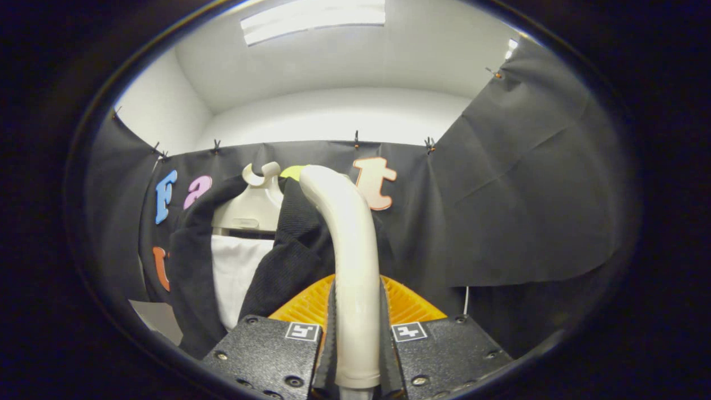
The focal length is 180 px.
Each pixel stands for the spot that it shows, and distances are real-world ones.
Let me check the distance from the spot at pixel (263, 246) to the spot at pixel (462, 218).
62.1 centimeters.
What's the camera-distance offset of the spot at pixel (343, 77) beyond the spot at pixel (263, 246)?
86.9 centimeters.
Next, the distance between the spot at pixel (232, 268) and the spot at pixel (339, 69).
146.0 centimeters.
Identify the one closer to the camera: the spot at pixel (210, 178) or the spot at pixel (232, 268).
The spot at pixel (232, 268).
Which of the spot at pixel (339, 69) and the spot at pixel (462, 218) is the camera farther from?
The spot at pixel (339, 69).
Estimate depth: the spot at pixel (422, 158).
84.8 centimeters.
